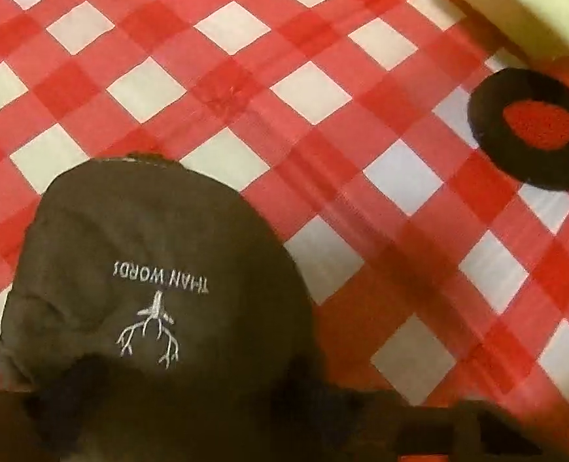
(1) Between the dark soft pouch at 152,306 and the red-and-white checked tablecloth at 208,32, how much farther out is the latter, in centimeters? Number only.
Solution: 8.4
(2) What's the distance to the spot at pixel 68,324 from the camera position, in centimeters? Number only.
Solution: 13.6
(3) what depth is the spot at pixel 511,124 at
(Unit: centimeters) Number only.
Solution: 21.8
